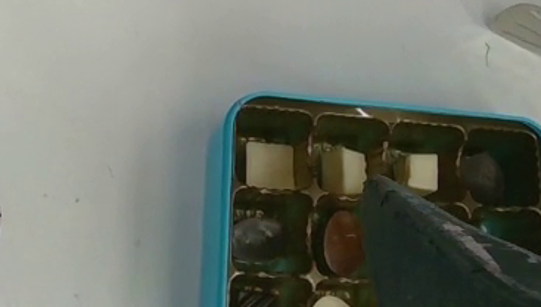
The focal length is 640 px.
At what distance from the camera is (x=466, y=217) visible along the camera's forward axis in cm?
37.3

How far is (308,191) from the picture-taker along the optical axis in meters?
0.35

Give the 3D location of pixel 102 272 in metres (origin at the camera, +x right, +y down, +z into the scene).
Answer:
(-0.094, 0.066, 0.348)

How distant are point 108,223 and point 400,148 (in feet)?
0.56

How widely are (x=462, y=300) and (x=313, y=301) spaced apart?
0.25 meters

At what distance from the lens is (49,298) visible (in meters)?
0.34

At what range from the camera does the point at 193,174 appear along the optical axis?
0.37 metres

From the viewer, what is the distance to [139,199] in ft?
1.19

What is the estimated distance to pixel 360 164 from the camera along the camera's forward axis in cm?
36.9

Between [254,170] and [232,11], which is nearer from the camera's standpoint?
[254,170]

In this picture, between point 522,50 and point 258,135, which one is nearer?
point 258,135

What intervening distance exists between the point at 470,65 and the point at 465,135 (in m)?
0.09

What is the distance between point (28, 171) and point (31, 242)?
0.130 feet

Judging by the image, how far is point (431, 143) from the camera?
367mm

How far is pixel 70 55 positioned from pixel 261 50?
11.8 centimetres

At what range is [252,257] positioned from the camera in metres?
0.34

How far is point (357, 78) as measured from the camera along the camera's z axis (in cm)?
41.0

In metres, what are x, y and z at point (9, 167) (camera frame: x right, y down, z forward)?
(-0.148, 0.008, 0.346)

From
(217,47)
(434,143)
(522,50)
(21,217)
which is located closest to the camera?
(21,217)

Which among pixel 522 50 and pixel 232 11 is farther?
pixel 522 50

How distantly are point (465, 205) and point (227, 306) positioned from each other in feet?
0.49

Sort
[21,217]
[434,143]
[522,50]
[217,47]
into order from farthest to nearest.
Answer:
1. [522,50]
2. [217,47]
3. [434,143]
4. [21,217]

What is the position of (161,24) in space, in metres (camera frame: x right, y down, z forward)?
(-0.068, -0.080, 0.386)
